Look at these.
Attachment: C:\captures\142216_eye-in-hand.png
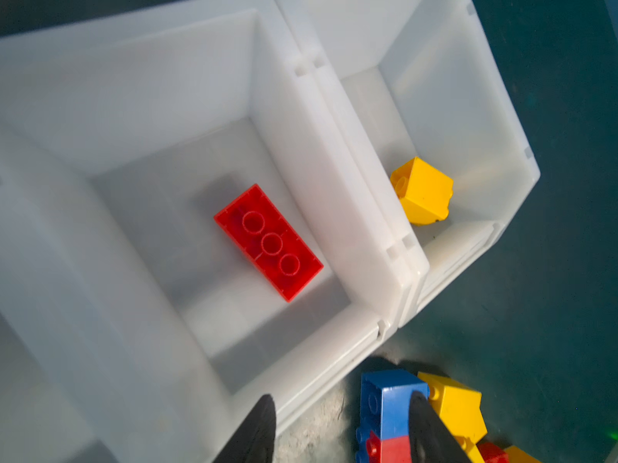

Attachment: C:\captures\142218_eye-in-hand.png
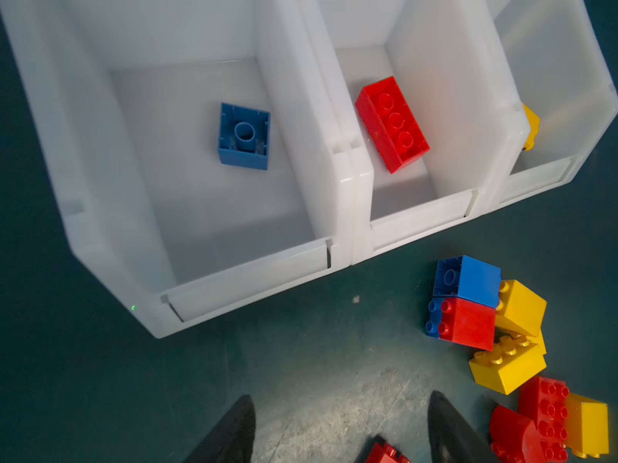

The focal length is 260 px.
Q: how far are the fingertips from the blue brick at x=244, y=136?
16.9 cm
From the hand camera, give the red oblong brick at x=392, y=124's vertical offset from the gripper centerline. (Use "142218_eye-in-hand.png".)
up 7.5 cm
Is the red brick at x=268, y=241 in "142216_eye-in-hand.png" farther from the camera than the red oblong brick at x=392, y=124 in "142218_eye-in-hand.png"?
no
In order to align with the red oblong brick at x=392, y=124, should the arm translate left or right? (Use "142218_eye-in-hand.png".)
right
